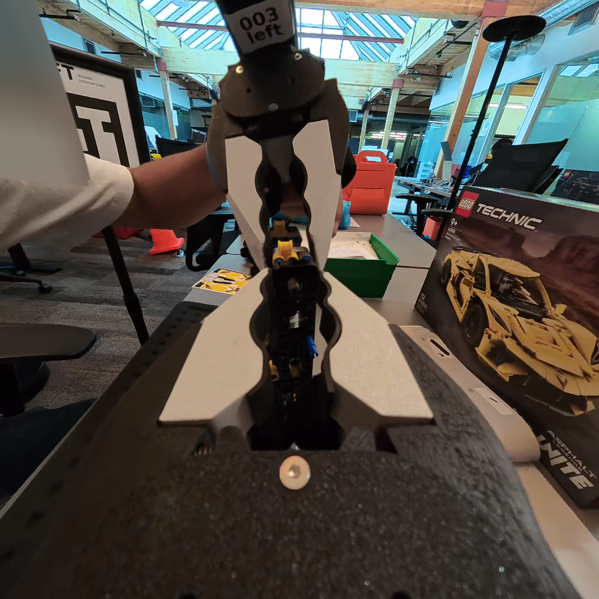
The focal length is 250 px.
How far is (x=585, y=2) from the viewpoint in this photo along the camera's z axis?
2.815 meters

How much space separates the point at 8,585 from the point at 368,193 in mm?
1517

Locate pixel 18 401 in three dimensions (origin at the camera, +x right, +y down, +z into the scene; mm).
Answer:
(-556, 201, 497)

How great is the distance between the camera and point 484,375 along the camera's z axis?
0.377 metres

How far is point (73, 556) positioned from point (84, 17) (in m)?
7.684

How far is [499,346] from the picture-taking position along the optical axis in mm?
357

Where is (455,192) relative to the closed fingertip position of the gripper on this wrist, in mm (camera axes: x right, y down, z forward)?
(1550, -1046, 2336)

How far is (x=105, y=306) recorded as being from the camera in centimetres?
169.9

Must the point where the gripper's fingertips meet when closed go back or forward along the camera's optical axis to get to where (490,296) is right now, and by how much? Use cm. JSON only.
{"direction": "forward", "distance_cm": 22.4}

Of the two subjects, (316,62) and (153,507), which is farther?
(316,62)

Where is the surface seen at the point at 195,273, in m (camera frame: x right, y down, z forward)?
(-0.924, -0.232, 2.239)

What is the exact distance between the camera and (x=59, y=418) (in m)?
0.354

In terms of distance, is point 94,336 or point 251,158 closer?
point 251,158

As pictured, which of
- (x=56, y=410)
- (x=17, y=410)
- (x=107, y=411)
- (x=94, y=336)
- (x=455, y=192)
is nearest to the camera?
(x=107, y=411)

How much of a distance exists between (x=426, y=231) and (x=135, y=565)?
11.682 ft

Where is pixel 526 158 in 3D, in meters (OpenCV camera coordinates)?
(0.996, -0.619, 1.105)

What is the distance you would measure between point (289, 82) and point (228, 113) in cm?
4.6

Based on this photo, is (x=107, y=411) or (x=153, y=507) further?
(x=107, y=411)

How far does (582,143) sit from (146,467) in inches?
226.98

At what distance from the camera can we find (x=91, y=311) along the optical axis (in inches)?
64.53

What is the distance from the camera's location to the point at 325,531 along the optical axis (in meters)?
0.042

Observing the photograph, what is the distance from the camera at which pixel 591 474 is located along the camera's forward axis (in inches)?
9.73

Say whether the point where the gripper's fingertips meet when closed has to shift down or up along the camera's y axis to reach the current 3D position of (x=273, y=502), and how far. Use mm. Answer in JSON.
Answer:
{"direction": "down", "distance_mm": 52}

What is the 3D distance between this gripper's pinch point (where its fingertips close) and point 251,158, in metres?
0.083

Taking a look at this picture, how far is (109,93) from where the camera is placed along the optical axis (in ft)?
1.696

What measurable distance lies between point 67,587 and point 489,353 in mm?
461

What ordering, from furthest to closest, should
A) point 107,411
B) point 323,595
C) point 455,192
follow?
point 455,192, point 107,411, point 323,595
